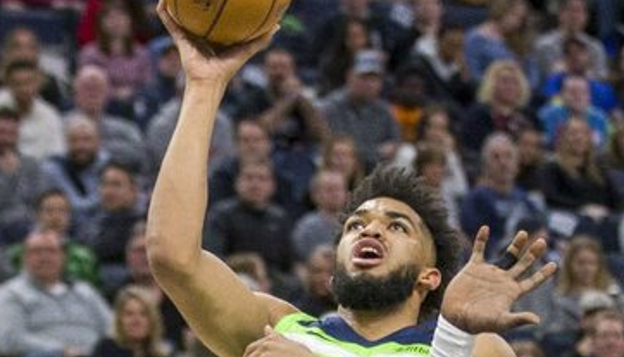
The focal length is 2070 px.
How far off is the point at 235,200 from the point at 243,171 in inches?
6.8

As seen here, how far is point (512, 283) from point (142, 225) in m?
6.83

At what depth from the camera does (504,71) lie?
14.1 metres

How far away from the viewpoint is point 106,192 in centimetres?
1135

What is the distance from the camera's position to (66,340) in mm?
10687

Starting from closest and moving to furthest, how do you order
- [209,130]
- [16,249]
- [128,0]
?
[209,130], [16,249], [128,0]

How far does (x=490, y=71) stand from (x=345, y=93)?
141 cm

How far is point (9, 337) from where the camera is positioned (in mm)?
10565

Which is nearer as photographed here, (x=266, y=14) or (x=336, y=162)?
(x=266, y=14)

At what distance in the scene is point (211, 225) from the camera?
11.5 metres

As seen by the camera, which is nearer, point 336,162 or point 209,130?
point 209,130

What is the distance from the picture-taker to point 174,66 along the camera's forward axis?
43.7ft

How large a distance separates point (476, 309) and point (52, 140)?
313 inches

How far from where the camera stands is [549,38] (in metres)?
15.6

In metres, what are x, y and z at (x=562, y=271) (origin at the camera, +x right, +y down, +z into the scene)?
(1.49, 0.55, 12.22)

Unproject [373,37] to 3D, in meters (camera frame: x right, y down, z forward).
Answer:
(0.43, -0.98, 14.40)

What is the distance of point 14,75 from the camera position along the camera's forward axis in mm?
12047

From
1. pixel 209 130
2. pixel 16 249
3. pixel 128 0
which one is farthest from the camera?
pixel 128 0

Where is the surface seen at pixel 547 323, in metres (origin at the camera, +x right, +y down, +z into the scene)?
(1.36, 0.84, 11.88)

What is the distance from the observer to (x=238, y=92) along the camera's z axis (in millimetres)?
13249

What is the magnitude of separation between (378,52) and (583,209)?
1785 mm

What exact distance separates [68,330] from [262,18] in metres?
5.59

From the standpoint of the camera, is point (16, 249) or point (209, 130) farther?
point (16, 249)
